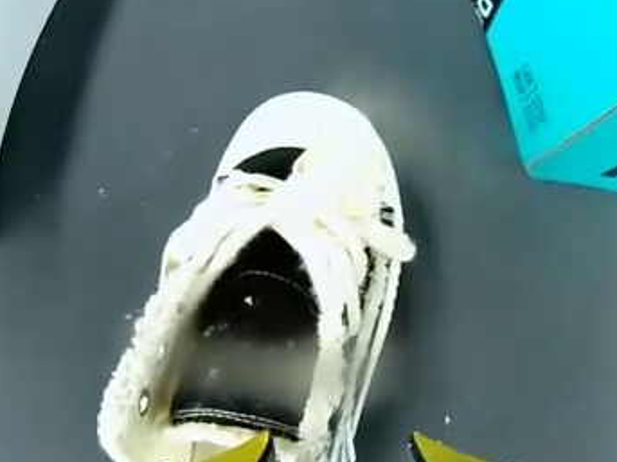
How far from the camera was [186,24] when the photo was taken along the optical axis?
0.825 ft

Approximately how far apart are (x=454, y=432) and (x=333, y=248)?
0.143m

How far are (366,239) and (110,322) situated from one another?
6.25 inches

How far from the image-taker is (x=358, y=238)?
0.129m

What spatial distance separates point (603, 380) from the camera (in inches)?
7.43

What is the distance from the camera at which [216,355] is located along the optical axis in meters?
0.116

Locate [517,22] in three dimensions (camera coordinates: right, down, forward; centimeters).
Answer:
(13.3, -15.1, 20.3)

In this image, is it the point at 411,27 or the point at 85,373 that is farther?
the point at 411,27

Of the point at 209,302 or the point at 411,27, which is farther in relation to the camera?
the point at 411,27

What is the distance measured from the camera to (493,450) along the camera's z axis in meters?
0.179

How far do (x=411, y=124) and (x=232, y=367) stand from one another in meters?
0.181

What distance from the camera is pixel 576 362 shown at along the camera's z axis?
19.2 centimetres

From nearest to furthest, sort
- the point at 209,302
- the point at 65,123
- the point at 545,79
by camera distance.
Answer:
the point at 209,302, the point at 545,79, the point at 65,123

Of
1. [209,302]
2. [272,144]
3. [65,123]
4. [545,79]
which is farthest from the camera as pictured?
[65,123]

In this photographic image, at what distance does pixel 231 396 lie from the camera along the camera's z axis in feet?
0.355

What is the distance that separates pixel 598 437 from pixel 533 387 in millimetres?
80

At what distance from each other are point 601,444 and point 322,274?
0.248m

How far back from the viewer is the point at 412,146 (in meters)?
0.224

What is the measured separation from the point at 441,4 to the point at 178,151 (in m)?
0.231

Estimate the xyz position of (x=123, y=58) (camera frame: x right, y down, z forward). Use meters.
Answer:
(-0.141, -0.137, 0.245)

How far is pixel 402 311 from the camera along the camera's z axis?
0.655ft

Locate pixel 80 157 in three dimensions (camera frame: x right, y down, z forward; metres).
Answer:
(-0.155, -0.057, 0.224)

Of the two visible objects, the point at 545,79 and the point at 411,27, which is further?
the point at 411,27
